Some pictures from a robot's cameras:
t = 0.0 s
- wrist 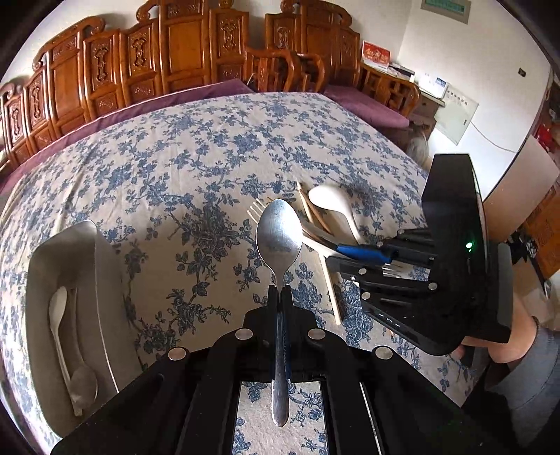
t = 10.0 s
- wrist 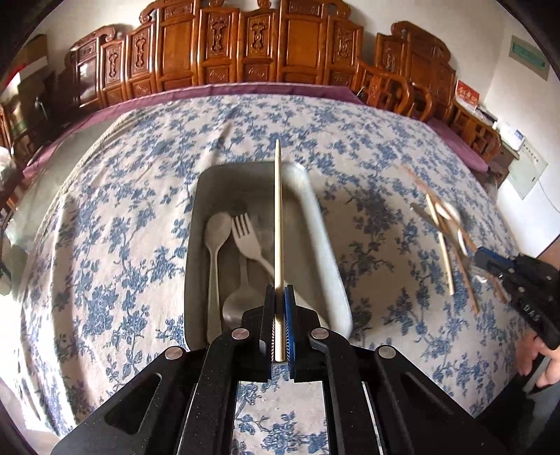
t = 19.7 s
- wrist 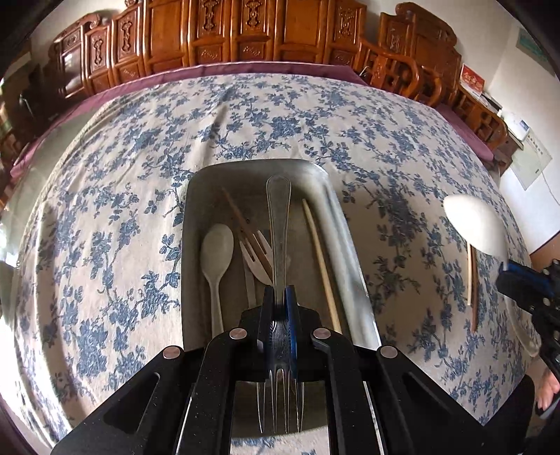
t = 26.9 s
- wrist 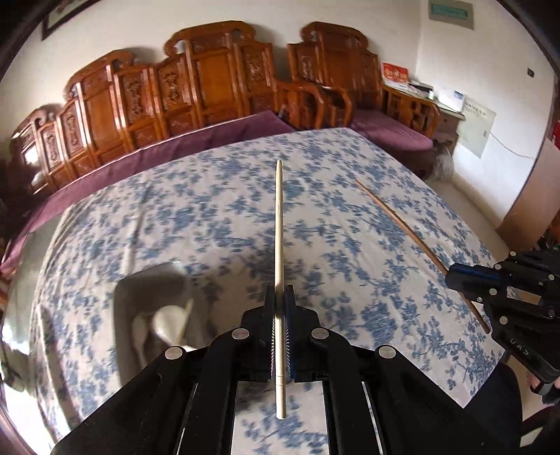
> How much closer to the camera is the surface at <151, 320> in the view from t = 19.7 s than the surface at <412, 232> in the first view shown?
0.025 meters
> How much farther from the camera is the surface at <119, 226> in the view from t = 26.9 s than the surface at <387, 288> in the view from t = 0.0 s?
0.243 meters
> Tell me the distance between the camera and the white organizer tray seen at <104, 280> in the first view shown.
about 0.140 meters
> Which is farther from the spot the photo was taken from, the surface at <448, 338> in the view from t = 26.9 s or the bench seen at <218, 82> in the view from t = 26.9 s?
the bench seen at <218, 82> in the view from t = 26.9 s
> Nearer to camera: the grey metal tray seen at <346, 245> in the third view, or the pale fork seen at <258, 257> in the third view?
the grey metal tray
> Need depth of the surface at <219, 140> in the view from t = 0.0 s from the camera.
about 0.345 meters
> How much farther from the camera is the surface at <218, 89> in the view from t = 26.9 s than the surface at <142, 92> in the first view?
0.200 meters
